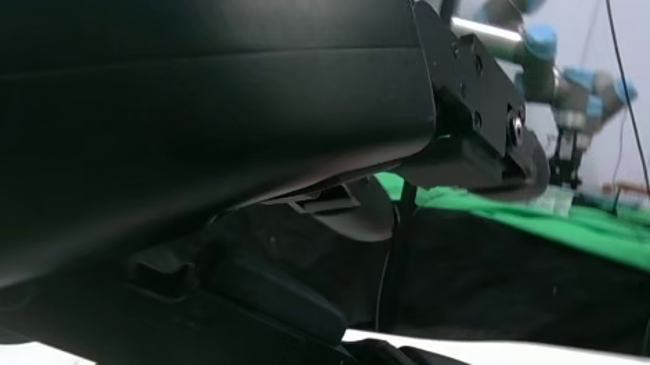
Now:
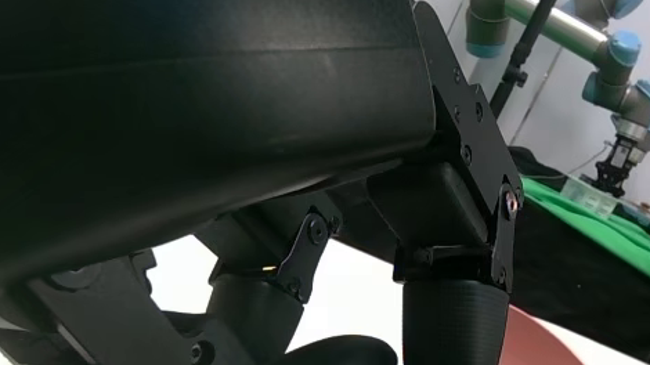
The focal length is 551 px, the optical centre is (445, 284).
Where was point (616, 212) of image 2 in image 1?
[577, 203]
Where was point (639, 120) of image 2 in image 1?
[576, 107]
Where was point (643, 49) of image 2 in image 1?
[559, 37]
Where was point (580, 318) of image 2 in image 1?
[564, 322]
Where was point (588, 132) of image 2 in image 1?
[533, 129]
